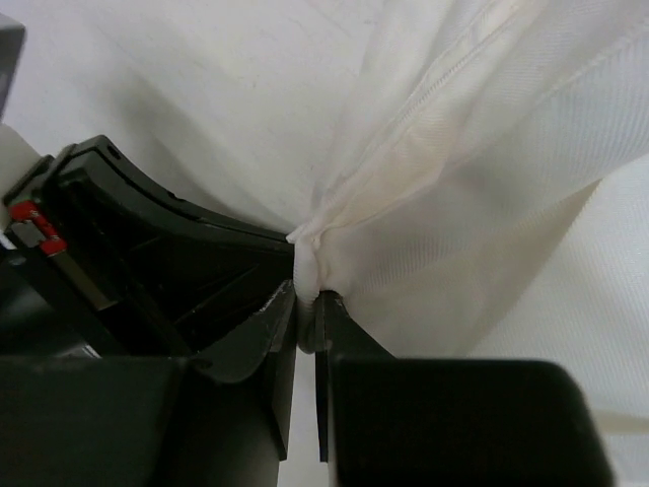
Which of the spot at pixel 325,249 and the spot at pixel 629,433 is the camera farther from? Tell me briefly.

The spot at pixel 629,433 is the farther one.

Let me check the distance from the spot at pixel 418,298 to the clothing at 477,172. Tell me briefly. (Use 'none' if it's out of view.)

The distance is about 6.2 cm.

